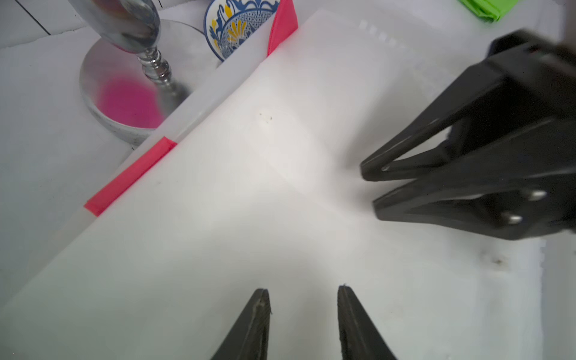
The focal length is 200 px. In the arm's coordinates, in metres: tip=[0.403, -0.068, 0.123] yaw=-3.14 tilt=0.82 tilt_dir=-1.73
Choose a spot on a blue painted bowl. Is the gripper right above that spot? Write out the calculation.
Blue painted bowl: at (237, 28)
Where the gripper would land: (287, 284)
Offset right in the picture ≈ -0.055 m
Offset up in the picture ≈ 0.246 m
Picture right, in the arm's axes = (cos(yaw), sin(yaw)) = (cos(-3.14), sin(-3.14)) = (-1.000, -0.002)
Picture up, in the arm's axes = (-sin(yaw), cos(yaw)) = (0.002, -1.000)
Move = offset right · picture right + offset up · picture up = -0.055 · (-1.000, -0.002) + 0.246 · (0.002, -1.000) = (0.055, -0.246) m
Goal = tip + move = (0.403, -0.068) + (0.055, -0.246) = (0.458, -0.314) m
Length of the move = √(0.055² + (-0.246)²) = 0.252 m
Lined up (within 0.02 m)? 0.252 ≥ 0.02, so no
